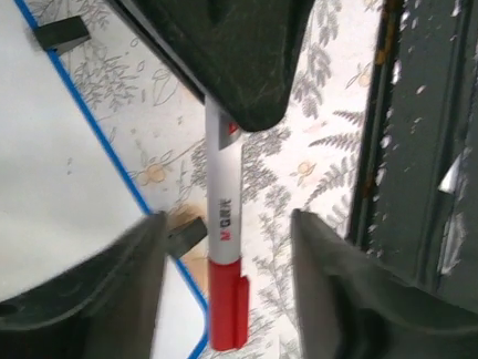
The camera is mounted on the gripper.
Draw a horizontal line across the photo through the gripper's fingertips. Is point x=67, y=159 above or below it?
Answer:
above
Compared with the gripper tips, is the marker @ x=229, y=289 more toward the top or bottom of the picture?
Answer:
bottom
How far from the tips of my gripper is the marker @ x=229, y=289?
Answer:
approx. 21 millimeters
